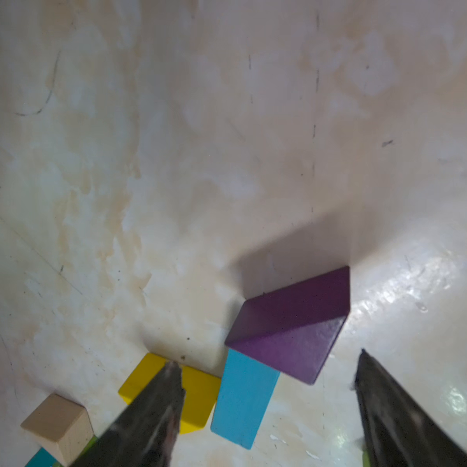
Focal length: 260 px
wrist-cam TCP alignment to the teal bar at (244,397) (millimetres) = 16 left; 62 down
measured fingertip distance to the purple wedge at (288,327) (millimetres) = 18
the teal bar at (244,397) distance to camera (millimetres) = 152
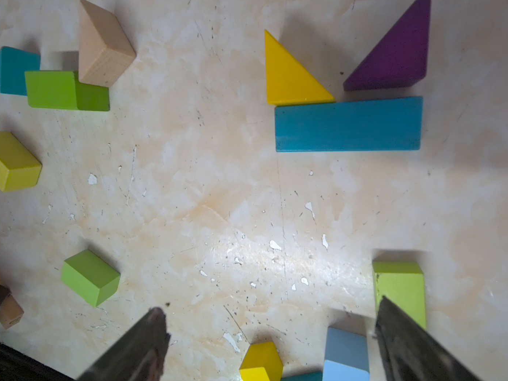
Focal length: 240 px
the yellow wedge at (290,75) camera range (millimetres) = 149
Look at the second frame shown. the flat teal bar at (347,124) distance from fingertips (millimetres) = 114
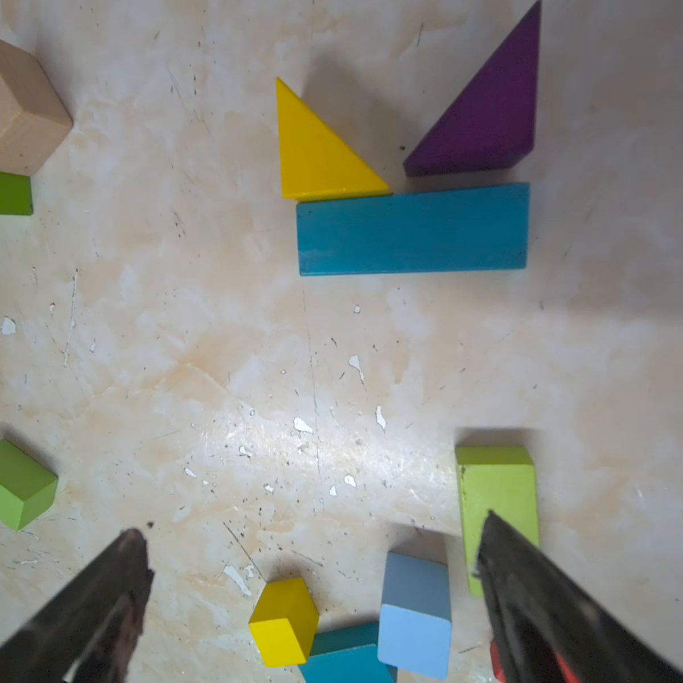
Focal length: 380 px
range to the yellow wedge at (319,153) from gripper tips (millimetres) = 124
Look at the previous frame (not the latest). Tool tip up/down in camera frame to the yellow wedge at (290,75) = up
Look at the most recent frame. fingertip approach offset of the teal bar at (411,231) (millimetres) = 91
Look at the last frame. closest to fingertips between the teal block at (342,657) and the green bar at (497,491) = green bar
